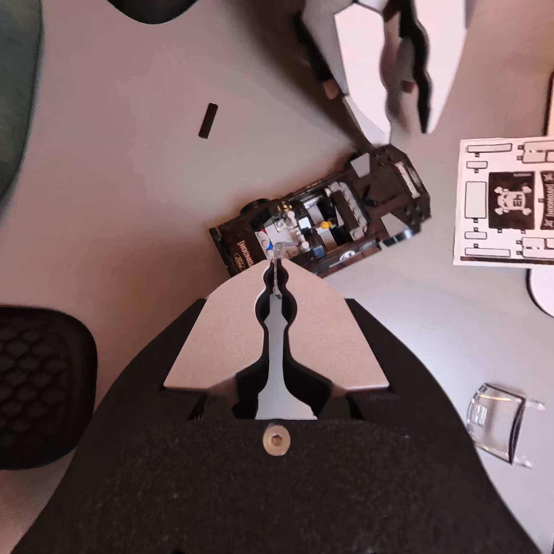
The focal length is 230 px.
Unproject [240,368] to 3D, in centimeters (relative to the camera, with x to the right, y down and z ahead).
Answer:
(-1.1, 2.7, 6.8)

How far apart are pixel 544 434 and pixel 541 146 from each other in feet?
0.747

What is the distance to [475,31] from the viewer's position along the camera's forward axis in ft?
0.673

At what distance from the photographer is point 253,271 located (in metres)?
0.114

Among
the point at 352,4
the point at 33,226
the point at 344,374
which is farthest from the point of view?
the point at 33,226

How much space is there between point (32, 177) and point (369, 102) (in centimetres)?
30.4

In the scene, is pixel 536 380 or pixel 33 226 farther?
pixel 33 226

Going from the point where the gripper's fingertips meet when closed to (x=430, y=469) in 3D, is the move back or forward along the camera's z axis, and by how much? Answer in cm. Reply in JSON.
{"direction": "back", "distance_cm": 9.9}

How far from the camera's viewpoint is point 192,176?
8.33 inches

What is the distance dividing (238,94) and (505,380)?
0.333 m

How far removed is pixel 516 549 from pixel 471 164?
0.245 meters

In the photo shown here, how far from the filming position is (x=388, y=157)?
0.577ft

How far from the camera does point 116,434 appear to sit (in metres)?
0.054

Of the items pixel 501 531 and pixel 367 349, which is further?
pixel 367 349

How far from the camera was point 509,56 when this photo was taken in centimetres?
20.2

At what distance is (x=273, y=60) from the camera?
0.703ft

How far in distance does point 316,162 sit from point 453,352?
197 mm

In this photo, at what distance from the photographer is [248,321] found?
0.085 m

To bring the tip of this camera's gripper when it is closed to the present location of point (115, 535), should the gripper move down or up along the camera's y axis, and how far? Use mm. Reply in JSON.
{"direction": "down", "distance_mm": 50}

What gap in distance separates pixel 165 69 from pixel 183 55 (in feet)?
0.072

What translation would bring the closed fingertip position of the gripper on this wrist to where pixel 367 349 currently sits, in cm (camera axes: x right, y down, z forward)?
(2.9, 3.1, -7.0)

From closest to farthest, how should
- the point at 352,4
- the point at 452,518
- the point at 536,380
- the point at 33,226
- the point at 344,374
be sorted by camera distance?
the point at 452,518 → the point at 344,374 → the point at 352,4 → the point at 536,380 → the point at 33,226

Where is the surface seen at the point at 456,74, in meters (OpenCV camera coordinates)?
(0.157, -0.177, 0.204)

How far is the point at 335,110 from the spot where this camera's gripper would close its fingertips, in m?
0.164

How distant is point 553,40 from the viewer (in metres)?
0.200

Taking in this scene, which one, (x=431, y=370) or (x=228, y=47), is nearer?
(x=431, y=370)

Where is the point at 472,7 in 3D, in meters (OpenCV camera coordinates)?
(0.116, -0.160, 0.138)
